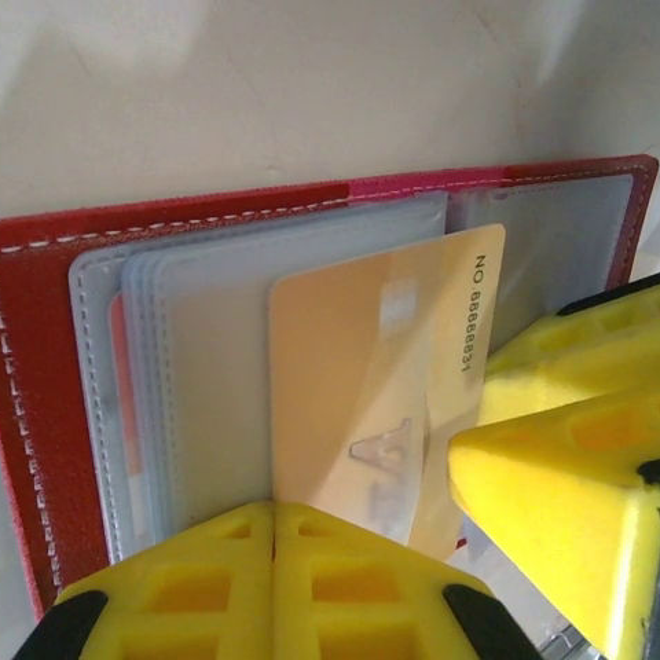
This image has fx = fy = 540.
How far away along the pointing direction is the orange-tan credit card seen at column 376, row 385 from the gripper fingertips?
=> 0.016 m
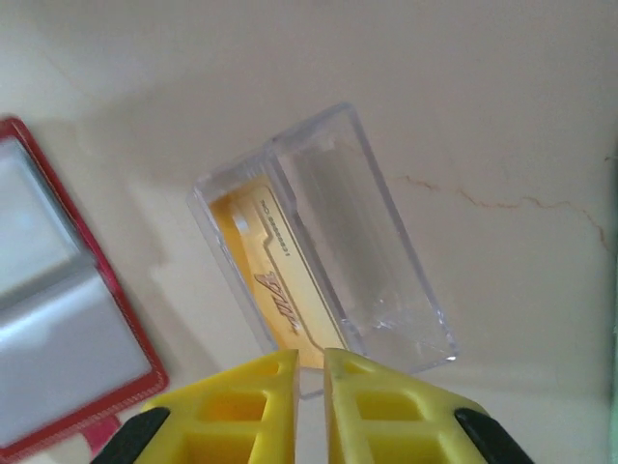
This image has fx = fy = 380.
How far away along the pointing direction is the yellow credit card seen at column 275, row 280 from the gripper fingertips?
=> 0.069 m
